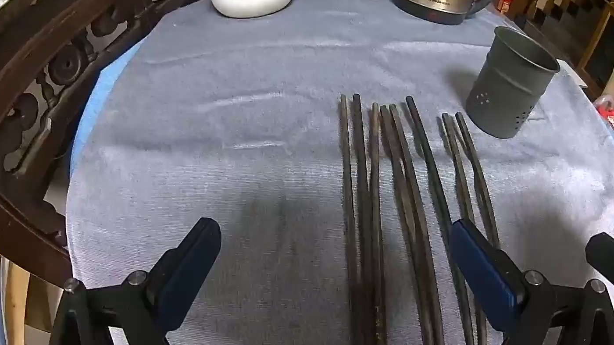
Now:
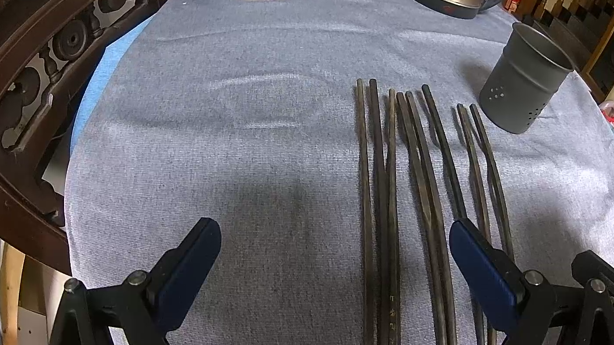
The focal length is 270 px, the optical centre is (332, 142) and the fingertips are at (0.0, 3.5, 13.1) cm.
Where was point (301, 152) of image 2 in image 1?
[286, 170]
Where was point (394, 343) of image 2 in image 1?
out of view
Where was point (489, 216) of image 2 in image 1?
[476, 224]
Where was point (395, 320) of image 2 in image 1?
[381, 330]
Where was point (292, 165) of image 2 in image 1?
[278, 183]
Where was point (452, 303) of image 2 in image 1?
[439, 312]
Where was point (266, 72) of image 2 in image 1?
[253, 92]
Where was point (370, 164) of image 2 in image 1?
[354, 178]
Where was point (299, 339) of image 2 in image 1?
out of view
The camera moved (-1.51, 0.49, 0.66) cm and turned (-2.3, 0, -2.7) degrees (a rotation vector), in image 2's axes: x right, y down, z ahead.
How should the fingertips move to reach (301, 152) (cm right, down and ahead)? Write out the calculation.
Same point in image 1: (286, 170)
Lens distortion: small
Corrected for the turn = (286, 170) rotated by (2.3, 0, 2.7) degrees = (285, 157)
Shift in x = 285 - 301 = -16 px
Pixels from centre = 285 - 332 = -47 px
Depth = (focal length * move right - pixels from centre * move ahead) / shift = (270 * (-1.51) - (-47) * 0.66) / (-16) = (-407.7 - (-31.02)) / (-16) = -376.68 / (-16) = 23.5 cm
Right of the camera = (x - centre x) * depth / focal length = (301 - 332) * 23.5 / 270 = -2.7 cm
Down from the camera = (y - centre y) * depth / focal length = (152 - 142) * 23.5 / 270 = 0.9 cm
From the fingertips = (right, down, depth) - fingertips = (-2.7, 0.9, 23.5) - (0.0, 3.5, 13.1) = (-2.7, -2.6, 10.4) cm
Between the fingers? no
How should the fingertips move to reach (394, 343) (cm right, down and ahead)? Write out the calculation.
Same point in image 1: out of view, so can't triangulate
Depth by eye: about 14.0 cm
Right of the camera: about 4.1 cm
Down from the camera: about 13.4 cm
From the fingertips = (right, down, depth) - fingertips = (4.1, 13.4, 14.0) - (0.0, 3.5, 13.1) = (4.1, 9.9, 0.9) cm
Between the fingers? no
